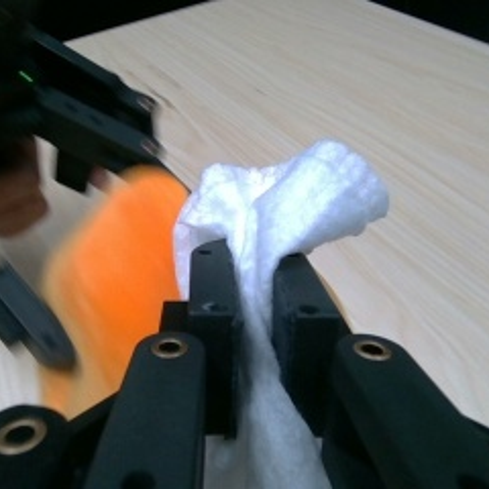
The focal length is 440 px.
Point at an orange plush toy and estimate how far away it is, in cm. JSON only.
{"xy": [109, 286], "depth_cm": 10.7}
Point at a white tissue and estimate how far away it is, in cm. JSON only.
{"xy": [282, 208], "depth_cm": 9.6}
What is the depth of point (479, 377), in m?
0.217
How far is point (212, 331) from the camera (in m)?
0.073
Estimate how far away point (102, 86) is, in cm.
17.7
